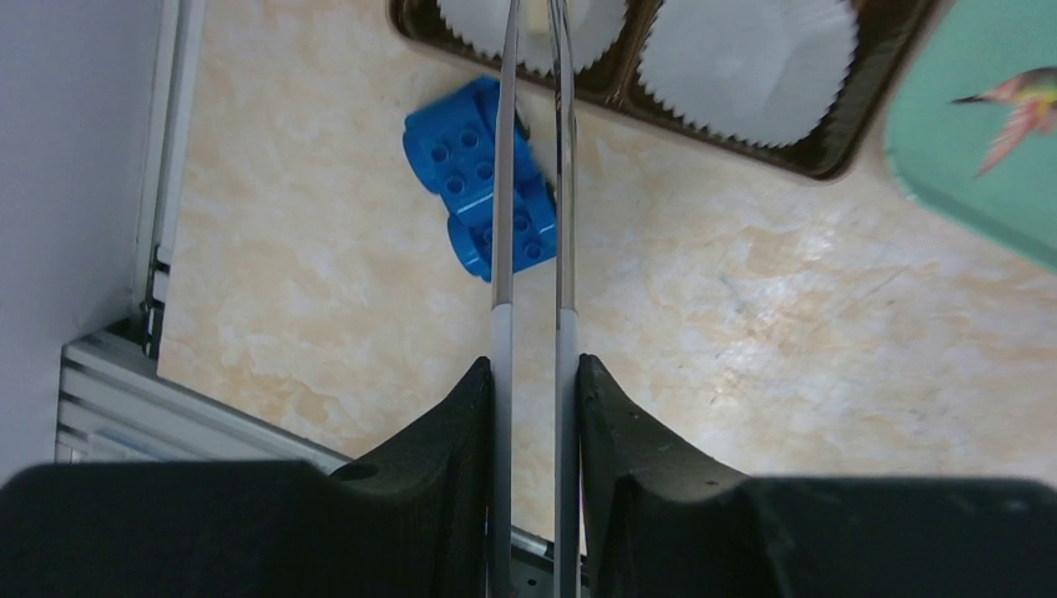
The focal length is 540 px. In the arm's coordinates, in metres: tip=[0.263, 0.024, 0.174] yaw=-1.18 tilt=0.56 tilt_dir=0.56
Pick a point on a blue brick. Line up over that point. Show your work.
Blue brick: pixel (466, 187)
Where the gripper would land: (568, 246)
Offset right in the picture ≈ -0.047 m
Offset up in the picture ≈ 0.036 m
Picture right, in the arm's axes = (cos(yaw), sin(yaw)) = (cos(-1.18), sin(-1.18)) = (0.381, -0.925)
Picture up, in the arm's axes = (-sin(yaw), cos(yaw)) = (0.925, 0.381)
Move = offset right × picture right + offset up × picture up = -0.047 × (0.381, -0.925) + 0.036 × (0.925, 0.381) = (0.015, 0.057) m
New position = tip + move = (0.263, 0.024) + (0.015, 0.057) = (0.278, 0.081) m
Distance to move = √(0.015² + 0.057²) = 0.059 m
Lined up before moving (within 0.02 m)? 0.059 ≥ 0.02, so no
